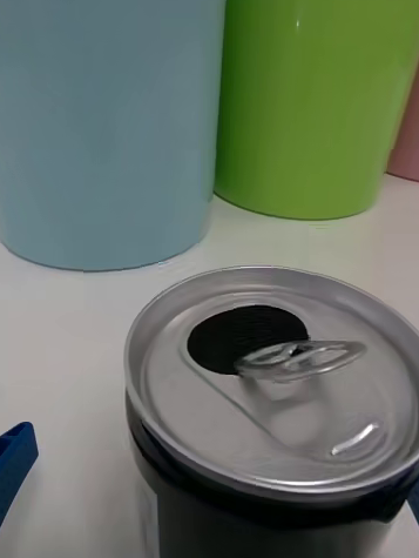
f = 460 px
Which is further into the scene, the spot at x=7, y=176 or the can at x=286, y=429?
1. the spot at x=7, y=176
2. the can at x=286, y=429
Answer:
1
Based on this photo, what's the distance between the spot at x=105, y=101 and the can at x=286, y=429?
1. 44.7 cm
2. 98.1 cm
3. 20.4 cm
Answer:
3
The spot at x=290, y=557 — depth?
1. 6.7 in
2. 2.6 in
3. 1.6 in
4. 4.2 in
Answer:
2
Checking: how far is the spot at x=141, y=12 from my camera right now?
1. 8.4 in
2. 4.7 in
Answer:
1
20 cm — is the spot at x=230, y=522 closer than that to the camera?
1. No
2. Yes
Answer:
2
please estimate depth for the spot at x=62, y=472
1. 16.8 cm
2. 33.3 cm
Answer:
1
